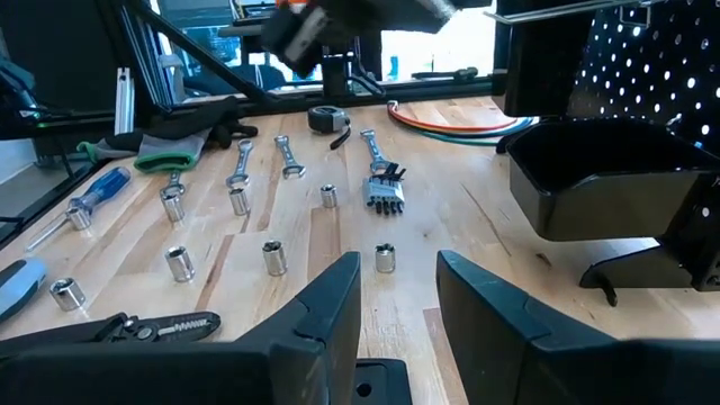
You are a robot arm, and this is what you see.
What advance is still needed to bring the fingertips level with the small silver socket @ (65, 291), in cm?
14.8 cm.
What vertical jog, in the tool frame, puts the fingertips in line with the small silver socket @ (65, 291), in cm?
11.0 cm down.
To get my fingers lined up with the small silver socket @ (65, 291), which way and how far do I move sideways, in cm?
25.1 cm left.
